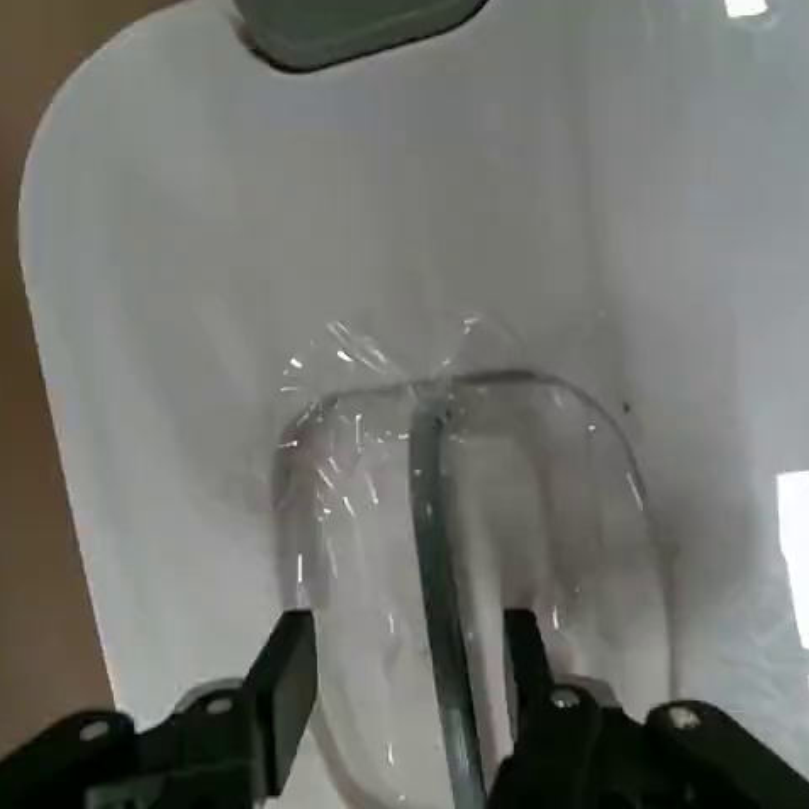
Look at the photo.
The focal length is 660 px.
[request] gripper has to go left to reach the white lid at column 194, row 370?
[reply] yes
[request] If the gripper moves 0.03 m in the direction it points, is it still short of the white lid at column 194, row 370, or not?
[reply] yes
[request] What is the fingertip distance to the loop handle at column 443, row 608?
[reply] ~0.023 m
